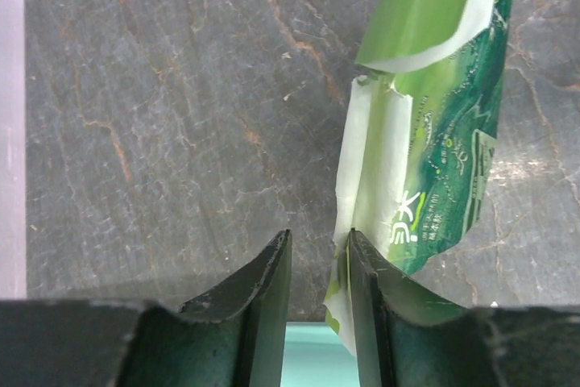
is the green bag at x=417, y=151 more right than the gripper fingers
yes
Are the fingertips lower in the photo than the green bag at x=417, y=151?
yes
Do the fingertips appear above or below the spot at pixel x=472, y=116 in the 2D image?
below
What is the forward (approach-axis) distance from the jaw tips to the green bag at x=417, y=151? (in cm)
5.7 centimeters
